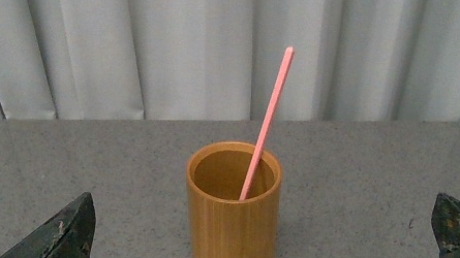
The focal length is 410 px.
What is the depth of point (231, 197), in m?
0.410
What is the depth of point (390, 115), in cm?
68.5
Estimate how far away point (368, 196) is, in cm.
51.1
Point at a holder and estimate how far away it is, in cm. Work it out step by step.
Location: (233, 225)
Edges: (190, 221), (277, 221)
Size in pixels = 277 - 190 = 87 px
Real size ≈ 7.5 cm
Depth = focal length × real size / size in pixels = 410 × 7.5 / 87 = 35.3 cm
